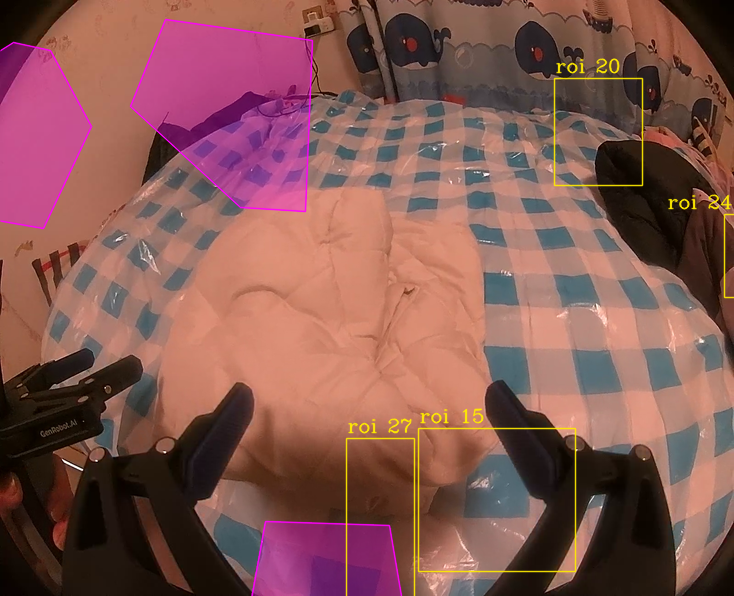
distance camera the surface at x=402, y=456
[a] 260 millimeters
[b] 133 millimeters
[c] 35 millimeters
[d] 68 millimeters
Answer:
b
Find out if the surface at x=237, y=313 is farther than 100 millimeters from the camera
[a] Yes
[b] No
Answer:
a
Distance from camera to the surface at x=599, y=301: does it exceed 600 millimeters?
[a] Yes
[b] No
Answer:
b
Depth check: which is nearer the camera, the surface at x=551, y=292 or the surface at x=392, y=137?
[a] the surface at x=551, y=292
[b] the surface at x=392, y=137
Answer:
a
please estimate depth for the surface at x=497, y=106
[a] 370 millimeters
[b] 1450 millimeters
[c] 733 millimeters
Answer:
c
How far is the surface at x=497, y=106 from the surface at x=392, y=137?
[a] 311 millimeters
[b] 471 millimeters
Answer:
b
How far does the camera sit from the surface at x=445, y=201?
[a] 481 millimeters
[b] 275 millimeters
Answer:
a
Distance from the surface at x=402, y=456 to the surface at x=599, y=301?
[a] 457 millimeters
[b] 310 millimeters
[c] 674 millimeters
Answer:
b
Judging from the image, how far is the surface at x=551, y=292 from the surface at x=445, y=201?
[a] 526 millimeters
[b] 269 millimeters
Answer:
b
